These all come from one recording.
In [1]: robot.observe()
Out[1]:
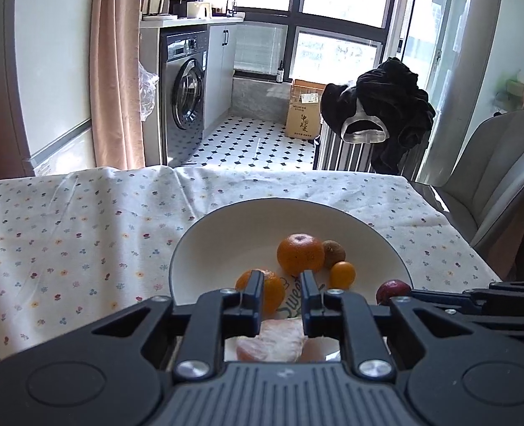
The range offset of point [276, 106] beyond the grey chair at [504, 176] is 1.9 m.
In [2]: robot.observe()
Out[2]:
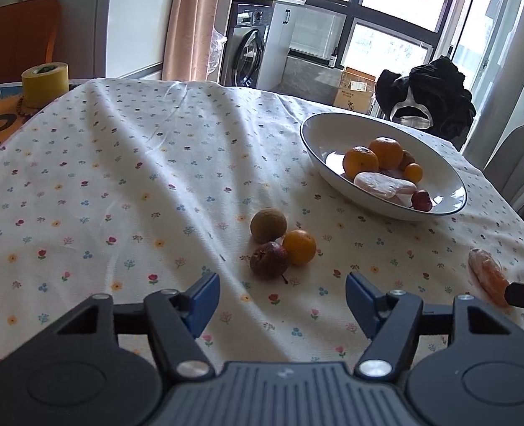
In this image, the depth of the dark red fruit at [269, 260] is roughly 0.2 m.
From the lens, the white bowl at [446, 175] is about 0.3 m away.
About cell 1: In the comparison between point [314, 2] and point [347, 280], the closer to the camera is point [347, 280].
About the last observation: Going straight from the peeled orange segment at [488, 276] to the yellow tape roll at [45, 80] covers 0.6 m.
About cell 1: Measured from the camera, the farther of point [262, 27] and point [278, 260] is point [262, 27].
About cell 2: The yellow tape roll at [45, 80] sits 0.3 m from the camera.
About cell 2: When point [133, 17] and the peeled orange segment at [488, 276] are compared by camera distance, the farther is point [133, 17].
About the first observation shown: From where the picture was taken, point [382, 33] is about 2.2 m away.
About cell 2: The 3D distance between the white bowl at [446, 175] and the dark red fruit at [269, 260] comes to 0.3 m.
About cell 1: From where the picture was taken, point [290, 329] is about 0.2 m away.
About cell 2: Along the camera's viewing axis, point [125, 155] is 0.3 m out.
